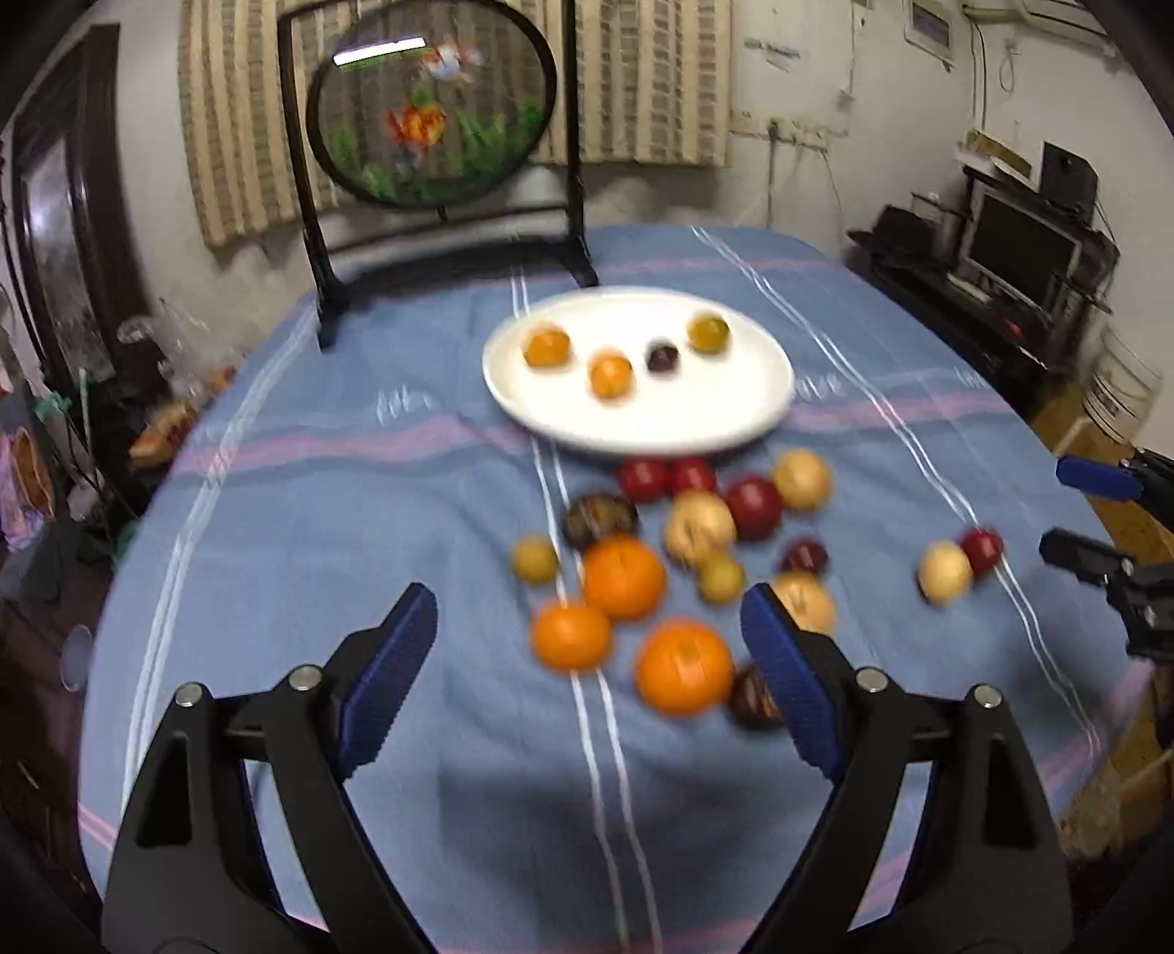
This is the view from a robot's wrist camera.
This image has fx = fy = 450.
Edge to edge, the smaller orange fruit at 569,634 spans 3.8cm.
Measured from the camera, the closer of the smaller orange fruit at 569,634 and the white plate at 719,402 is the smaller orange fruit.
